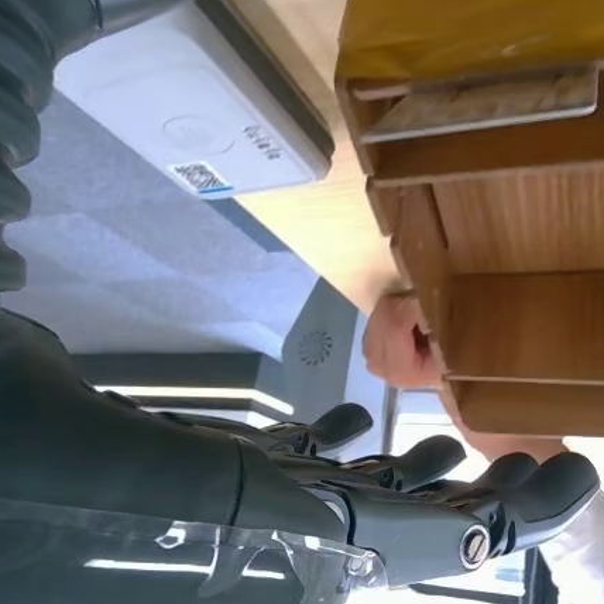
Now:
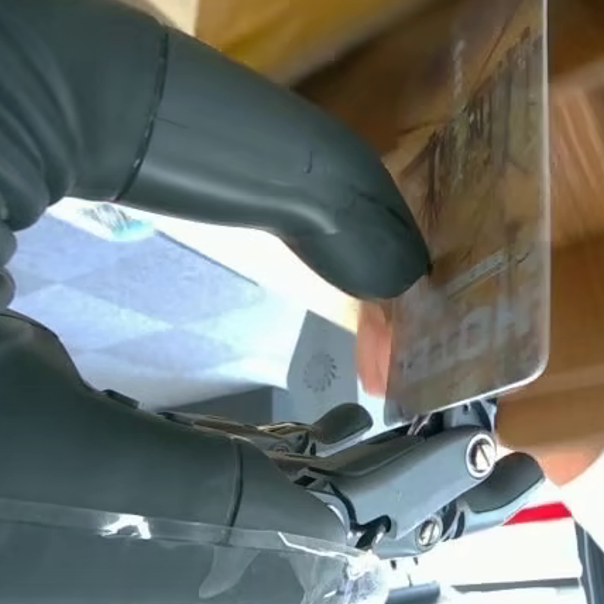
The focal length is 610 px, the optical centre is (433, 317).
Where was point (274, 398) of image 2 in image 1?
[262, 364]
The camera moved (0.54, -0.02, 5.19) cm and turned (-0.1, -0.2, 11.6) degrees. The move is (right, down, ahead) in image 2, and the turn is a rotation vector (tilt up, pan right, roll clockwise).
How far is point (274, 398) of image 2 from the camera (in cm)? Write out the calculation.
In image 1: (262, 364)
Lens distortion: small
With the camera's turn undone = (262, 364) rotated by (0.1, 0.2, -11.6) degrees = (277, 396)
Disparity in x = 277 - 274 = 3 px, too small to triangulate
Depth by eye ~ 297.7 cm
